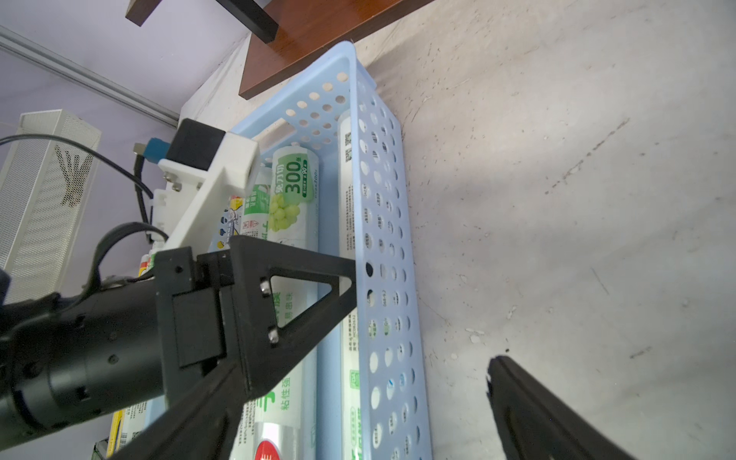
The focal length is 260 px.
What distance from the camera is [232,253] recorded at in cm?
12.2

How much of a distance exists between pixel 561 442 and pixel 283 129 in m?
0.282

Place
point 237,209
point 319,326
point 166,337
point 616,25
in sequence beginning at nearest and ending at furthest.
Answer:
point 166,337 < point 319,326 < point 616,25 < point 237,209

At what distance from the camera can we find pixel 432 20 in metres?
0.241

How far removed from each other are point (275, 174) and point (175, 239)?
137 mm

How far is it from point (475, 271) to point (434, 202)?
0.058 m

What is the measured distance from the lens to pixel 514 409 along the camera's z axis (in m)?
0.078

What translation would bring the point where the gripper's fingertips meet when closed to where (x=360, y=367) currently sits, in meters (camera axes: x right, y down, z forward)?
(-0.002, 0.013, 0.028)

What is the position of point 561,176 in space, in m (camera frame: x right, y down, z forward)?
(0.121, -0.027, 0.157)

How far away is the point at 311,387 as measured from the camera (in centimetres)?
20.7

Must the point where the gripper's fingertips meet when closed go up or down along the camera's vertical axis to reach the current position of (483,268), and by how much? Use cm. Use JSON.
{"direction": "up", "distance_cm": 2.3}

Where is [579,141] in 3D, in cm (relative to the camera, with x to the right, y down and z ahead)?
(13.1, -4.7, 15.5)

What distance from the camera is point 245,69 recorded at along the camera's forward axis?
448mm

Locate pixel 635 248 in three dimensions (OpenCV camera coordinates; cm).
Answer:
(14.0, 1.1, 13.2)

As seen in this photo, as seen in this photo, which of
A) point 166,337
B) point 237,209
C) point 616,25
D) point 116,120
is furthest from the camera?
point 116,120

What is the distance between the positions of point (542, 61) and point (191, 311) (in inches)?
9.84

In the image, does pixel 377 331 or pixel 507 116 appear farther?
pixel 507 116

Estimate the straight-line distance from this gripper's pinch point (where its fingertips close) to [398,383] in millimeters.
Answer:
66

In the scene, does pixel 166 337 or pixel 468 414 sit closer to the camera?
pixel 166 337

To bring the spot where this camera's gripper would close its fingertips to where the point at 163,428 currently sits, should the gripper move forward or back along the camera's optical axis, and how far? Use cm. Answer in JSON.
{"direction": "back", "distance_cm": 3.1}

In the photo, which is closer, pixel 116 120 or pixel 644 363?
pixel 644 363

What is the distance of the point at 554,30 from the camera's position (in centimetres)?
17.6

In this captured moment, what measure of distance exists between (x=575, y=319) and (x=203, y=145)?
9.42 inches

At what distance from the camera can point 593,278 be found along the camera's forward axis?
5.47 inches

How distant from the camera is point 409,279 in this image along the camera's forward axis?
18.8 cm

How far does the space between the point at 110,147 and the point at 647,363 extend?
3.062 feet

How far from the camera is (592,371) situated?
5.20 inches
